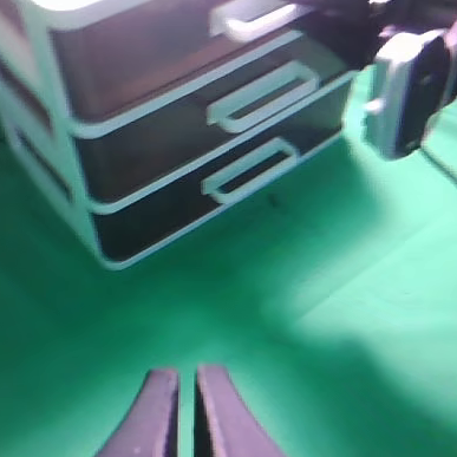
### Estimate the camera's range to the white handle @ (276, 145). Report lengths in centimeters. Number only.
58.6

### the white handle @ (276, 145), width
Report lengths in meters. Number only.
0.035

